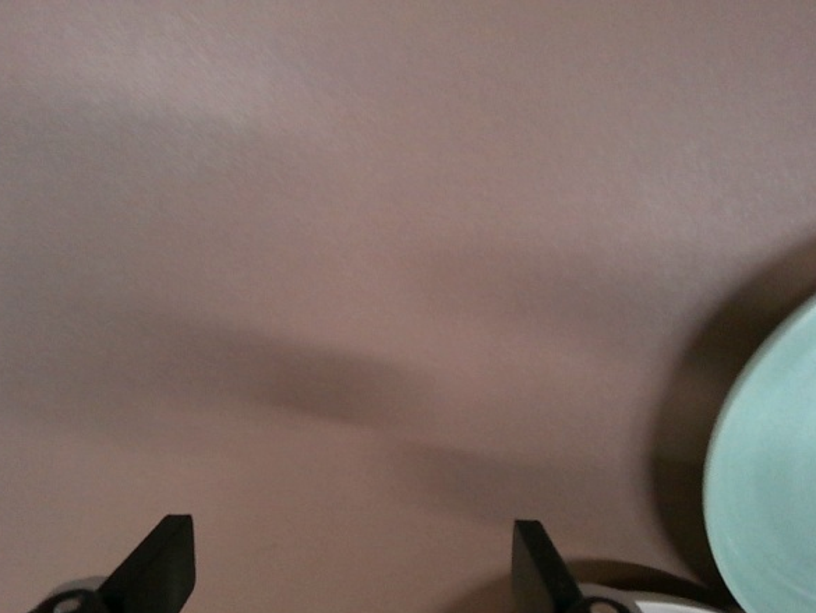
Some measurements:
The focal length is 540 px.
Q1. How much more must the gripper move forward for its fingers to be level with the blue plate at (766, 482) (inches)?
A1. 2.4 inches

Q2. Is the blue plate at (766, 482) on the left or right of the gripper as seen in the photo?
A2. right

